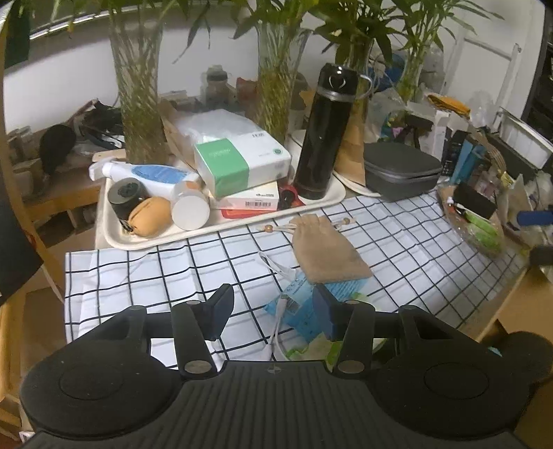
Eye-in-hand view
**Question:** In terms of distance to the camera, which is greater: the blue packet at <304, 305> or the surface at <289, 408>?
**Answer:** the blue packet at <304, 305>

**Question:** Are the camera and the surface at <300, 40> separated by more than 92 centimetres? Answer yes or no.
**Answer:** no

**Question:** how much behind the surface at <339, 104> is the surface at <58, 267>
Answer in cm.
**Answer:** 13.9 centimetres

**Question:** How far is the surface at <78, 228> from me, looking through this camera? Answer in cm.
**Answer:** 61.2 centimetres

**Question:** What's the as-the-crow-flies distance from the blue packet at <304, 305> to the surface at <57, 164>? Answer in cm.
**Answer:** 73.4 centimetres

